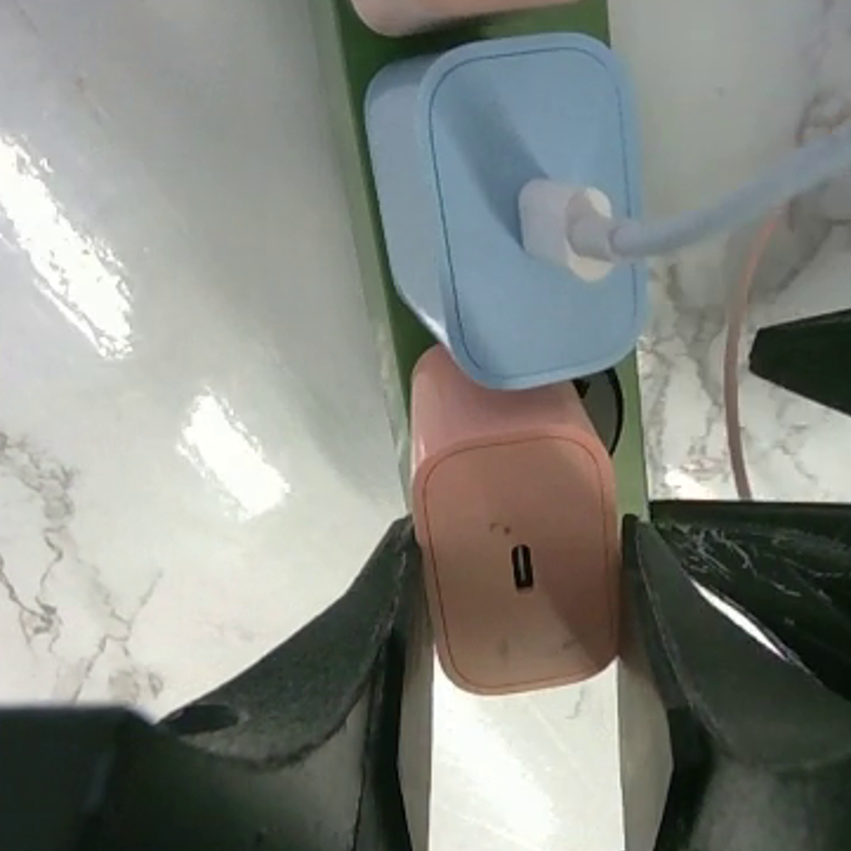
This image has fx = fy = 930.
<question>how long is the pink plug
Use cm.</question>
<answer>Roughly 4.3 cm</answer>
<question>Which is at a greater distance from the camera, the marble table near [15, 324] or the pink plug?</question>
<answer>The marble table</answer>
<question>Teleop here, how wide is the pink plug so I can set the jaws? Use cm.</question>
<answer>Roughly 2.7 cm</answer>
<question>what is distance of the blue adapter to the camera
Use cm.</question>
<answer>Roughly 11.5 cm</answer>
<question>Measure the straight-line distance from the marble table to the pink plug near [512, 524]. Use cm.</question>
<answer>Roughly 12.6 cm</answer>
